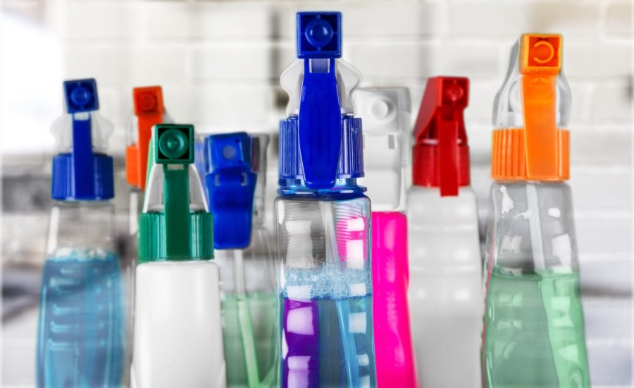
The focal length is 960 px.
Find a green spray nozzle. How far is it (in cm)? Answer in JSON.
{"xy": [175, 200], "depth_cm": 55.2}
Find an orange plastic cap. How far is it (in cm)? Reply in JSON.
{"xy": [539, 118], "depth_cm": 58.7}
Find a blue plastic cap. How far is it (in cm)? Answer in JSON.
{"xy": [82, 156], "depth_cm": 62.1}
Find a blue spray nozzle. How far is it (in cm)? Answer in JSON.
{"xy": [320, 112], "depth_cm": 54.2}
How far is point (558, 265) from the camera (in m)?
0.605
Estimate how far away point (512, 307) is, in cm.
60.5
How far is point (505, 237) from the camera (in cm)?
61.7
